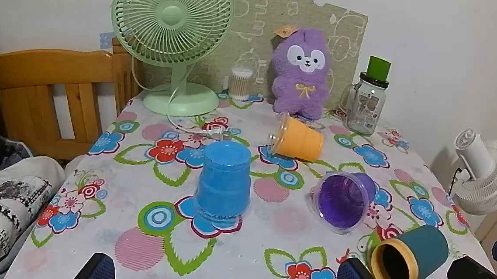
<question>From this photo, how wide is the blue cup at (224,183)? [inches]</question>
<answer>2.4 in</answer>
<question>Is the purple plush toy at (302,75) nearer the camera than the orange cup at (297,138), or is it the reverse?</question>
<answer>the orange cup</answer>
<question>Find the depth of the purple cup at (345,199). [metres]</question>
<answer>0.359 m</answer>
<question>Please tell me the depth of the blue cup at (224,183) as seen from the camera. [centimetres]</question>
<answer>29.5 cm</answer>
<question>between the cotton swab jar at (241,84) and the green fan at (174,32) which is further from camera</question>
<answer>the cotton swab jar</answer>
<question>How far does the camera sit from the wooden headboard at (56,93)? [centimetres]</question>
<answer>66.4 cm</answer>
